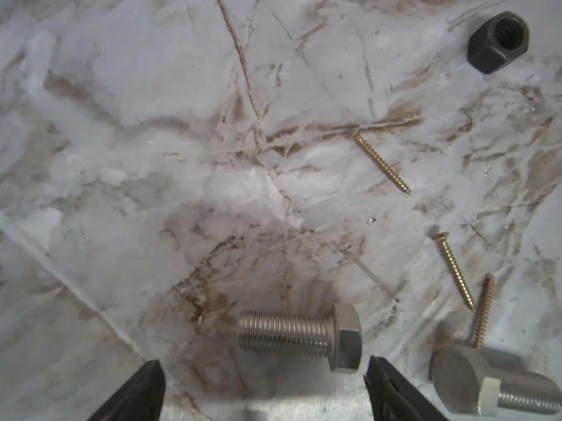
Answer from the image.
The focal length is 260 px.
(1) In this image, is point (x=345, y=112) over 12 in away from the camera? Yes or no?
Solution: no
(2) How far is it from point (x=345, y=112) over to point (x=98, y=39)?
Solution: 4.9 in
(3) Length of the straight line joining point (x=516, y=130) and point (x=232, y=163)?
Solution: 5.7 in
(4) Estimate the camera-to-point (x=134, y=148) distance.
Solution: 4.8 in
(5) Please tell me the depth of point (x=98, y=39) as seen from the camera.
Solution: 5.0 in
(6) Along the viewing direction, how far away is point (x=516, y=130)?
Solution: 5.5 in
